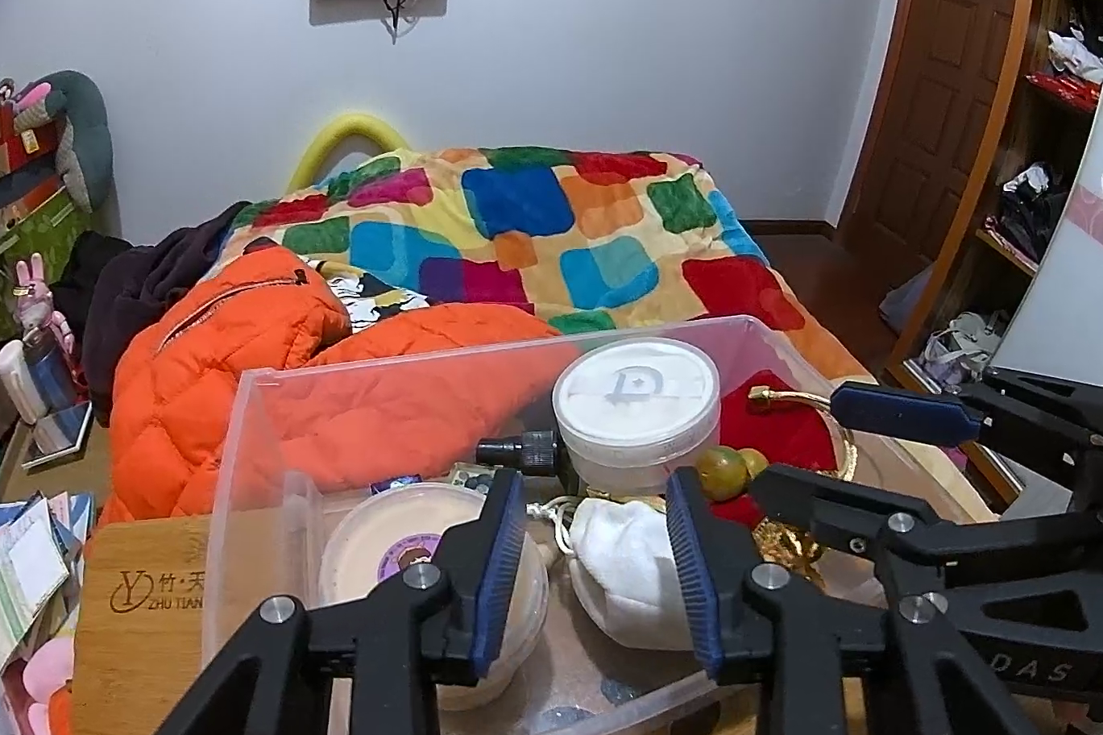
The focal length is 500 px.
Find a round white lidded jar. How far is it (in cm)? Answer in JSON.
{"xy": [637, 411], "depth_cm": 17.7}
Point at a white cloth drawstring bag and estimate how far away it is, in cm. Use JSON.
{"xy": [632, 562], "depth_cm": 13.9}
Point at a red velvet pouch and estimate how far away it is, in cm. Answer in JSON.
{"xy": [777, 425], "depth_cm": 19.1}
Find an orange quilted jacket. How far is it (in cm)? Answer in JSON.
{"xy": [229, 353], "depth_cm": 26.2}
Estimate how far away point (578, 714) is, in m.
0.150
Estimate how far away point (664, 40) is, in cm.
147.3
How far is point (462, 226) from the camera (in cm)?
69.6
